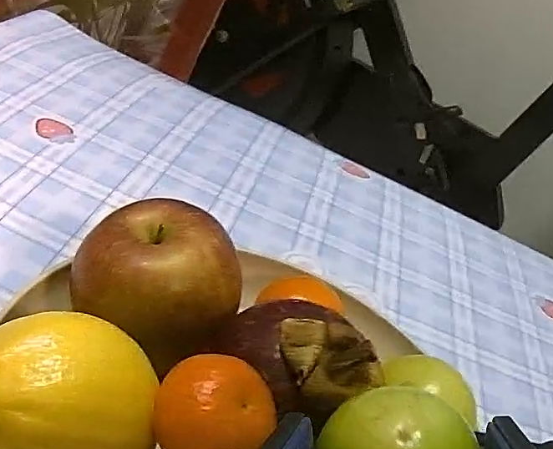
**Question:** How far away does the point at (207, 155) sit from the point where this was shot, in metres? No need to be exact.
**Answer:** 0.40 metres

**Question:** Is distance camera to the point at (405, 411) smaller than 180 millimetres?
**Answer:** yes

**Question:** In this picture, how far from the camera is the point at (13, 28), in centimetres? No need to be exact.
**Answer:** 46 centimetres

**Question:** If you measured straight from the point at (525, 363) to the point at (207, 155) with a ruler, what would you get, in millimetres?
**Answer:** 237 millimetres

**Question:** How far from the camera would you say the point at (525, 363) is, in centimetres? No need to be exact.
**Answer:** 34 centimetres

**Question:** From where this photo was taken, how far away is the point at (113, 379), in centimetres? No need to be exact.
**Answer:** 16 centimetres

